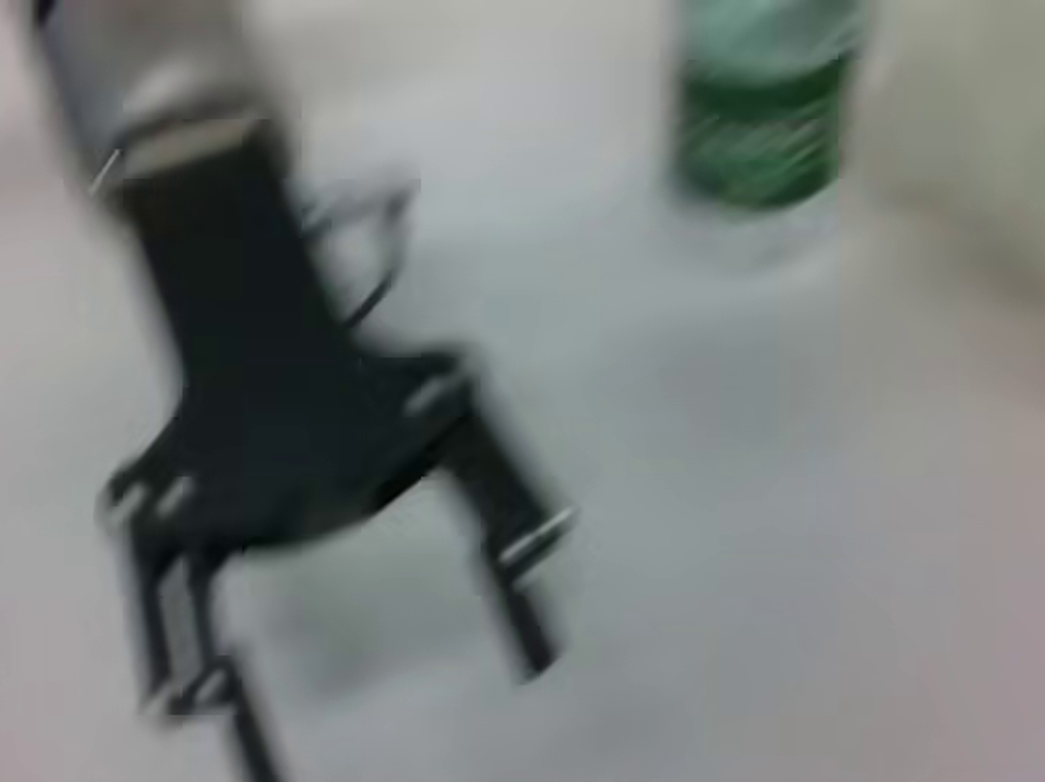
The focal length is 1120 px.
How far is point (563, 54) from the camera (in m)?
0.49
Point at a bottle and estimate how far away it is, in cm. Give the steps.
Position in the image: (760, 103)
Opposite edges: (679, 99), (840, 108)
Apparent size = √((840 - 679)² + (108 - 99)²) = 161 px
Physical size ≈ 5.1 cm
Distance from the camera = focal length · physical size / apparent size = 1120 · 5.1 / 161 = 35.5 cm
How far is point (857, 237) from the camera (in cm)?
40.8
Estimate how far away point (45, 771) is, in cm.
33.8
